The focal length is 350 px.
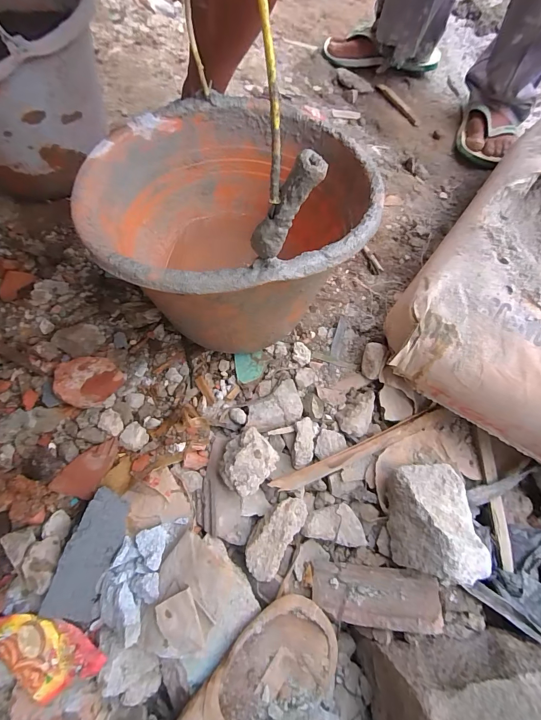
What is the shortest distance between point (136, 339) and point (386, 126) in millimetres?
685

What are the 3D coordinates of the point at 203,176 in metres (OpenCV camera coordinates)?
(-0.084, -0.231, 0.441)

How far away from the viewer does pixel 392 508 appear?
0.42m

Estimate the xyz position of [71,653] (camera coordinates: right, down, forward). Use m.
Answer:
(-0.196, 0.290, 0.348)

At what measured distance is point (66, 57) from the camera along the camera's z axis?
1.378ft

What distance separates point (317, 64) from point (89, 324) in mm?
786

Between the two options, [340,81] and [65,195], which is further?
[340,81]

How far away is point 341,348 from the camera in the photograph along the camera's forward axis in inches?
19.98

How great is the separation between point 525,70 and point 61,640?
42.61 inches

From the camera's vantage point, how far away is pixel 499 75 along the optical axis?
659 millimetres

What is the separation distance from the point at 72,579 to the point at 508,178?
0.75m

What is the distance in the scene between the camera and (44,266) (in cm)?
49.6

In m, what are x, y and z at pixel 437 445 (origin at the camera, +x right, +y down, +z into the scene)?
(0.216, 0.111, 0.461)

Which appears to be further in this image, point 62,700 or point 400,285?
point 400,285

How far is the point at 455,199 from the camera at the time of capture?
2.216 feet

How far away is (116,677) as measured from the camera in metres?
0.35

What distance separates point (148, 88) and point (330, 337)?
0.60 metres

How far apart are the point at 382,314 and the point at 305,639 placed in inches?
16.36

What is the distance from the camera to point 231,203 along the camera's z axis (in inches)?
19.01

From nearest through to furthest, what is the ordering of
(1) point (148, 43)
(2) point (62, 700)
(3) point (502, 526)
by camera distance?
(2) point (62, 700)
(3) point (502, 526)
(1) point (148, 43)

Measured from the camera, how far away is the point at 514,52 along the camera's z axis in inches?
24.58

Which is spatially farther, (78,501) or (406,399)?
(406,399)

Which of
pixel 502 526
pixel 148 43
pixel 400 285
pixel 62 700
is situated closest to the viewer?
pixel 62 700
